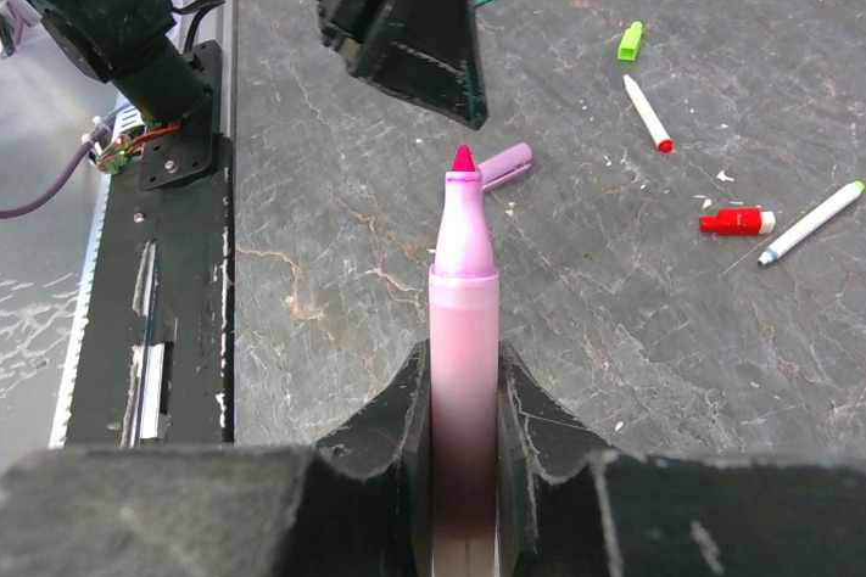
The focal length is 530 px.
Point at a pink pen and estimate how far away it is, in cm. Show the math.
Location: (462, 273)
Edge pixels: (431, 364), (497, 364)
Size in pixels = 497 - 431 = 66 px
Real size ≈ 1.3 cm
Distance = focal length * real size / size in pixels = 530 * 1.3 / 66 = 10.4 cm
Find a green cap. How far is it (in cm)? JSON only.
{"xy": [631, 38], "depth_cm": 41.6}
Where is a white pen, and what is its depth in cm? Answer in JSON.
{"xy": [849, 192], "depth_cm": 31.3}
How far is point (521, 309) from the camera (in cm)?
32.8
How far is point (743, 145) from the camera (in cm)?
35.5
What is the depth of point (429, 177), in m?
0.401
